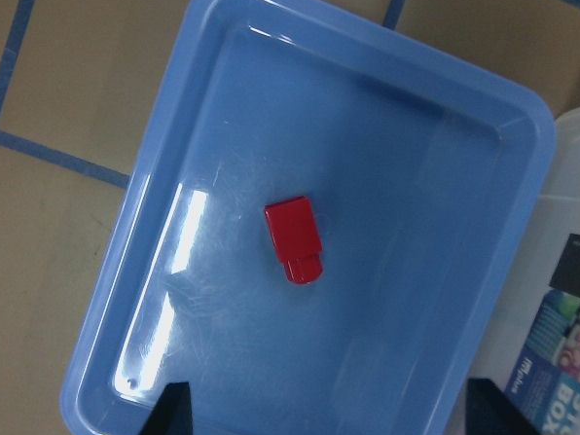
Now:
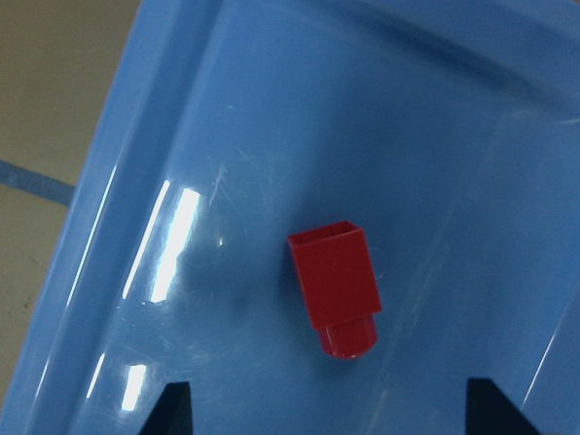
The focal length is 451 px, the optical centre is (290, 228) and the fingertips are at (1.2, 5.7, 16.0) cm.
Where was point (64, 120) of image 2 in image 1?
[120, 133]
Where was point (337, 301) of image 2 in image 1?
[293, 244]
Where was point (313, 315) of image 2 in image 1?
[279, 254]
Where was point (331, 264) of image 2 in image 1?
[289, 220]
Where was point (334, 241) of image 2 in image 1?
[290, 206]
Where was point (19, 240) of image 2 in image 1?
[91, 210]
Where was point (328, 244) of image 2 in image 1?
[286, 208]
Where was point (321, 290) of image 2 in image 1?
[283, 237]
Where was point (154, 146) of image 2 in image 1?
[176, 150]
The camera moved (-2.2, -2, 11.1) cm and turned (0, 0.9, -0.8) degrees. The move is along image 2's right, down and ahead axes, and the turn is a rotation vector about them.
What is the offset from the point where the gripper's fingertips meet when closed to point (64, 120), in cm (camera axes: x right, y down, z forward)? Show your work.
Match in image 1: (120, 133)
Lens distortion: small
With the camera's turn undone = (120, 133) rotated by (0, -0.9, 0.8) degrees = (113, 130)
Disparity in x = 113 − 64 = 49 px
Pixels from centre = 113 − 290 = -177 px
Depth = (focal length × move right − pixels from centre × move ahead) / disparity = (451 × (-2.2) − (-177) × 11.1) / 49 = (-992.2 − (-1964.7)) / 49 = 972.5 / 49 = 19.8 cm
Right of the camera = (x − centre x) × depth / focal length = (64 − 290) × 19.8 / 451 = -9.9 cm
Down from the camera = (y − centre y) × depth / focal length = (120 − 228) × 19.8 / 451 = -4.7 cm
Offset = (right, down, depth) − fingertips = (-9.9, -4.7, 19.8) − (1.2, 5.7, 16.0) = (-11.1, -10.4, 3.8) cm
Is that point where the fingertips would close? no
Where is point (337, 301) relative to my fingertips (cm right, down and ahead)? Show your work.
Match in image 1: (293, 244)
Lens distortion: small
With the camera's turn undone = (293, 244) rotated by (0, -0.9, 0.8) degrees = (286, 244)
Disparity in y = 244 − 301 = -57 px
Pixels from centre = 244 − 228 = 16 px
Depth = (focal length × move down − pixels from centre × move ahead) / disparity = (451 × (-2) − 16 × 11.1) / (-57) = (-902 − 177.6) / (-57) = -1079.6 / (-57) = 18.9 cm
Right of the camera = (x − centre x) × depth / focal length = (337 − 290) × 18.9 / 451 = 2.0 cm
Down from the camera = (y − centre y) × depth / focal length = (301 − 228) × 18.9 / 451 = 3.1 cm
Offset = (right, down, depth) − fingertips = (2.0, 3.1, 18.9) − (1.2, 5.7, 16.0) = (0.8, -2.6, 2.9) cm
Is that point where the fingertips would close? no
